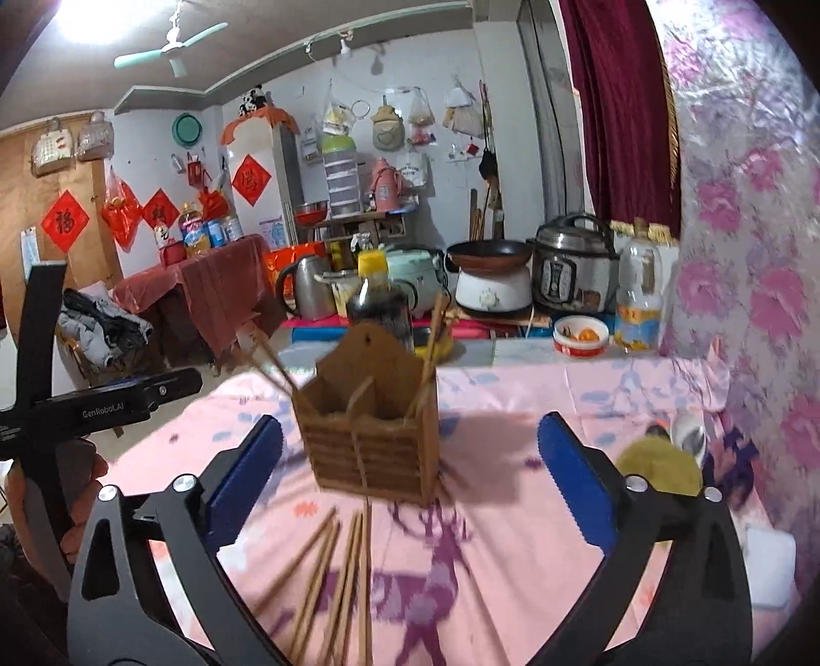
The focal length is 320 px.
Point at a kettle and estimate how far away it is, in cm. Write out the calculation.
Position in the image: (314, 297)
Edges: (299, 258), (308, 320)
Apparent span = sqrt((308 - 299)^2 + (320 - 258)^2) = 63 px
Physical span: about 21.8 cm
Depth = focal length * physical span / apparent span = 320 * 21.8 / 63 = 110.7 cm
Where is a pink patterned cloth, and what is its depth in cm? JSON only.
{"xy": [474, 581], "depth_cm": 20.8}
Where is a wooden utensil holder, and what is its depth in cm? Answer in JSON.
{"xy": [363, 447], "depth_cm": 30.7}
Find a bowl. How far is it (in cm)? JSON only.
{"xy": [573, 348], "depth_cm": 53.9}
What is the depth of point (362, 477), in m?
0.319
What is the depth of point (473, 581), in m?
0.208
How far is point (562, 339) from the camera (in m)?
0.562
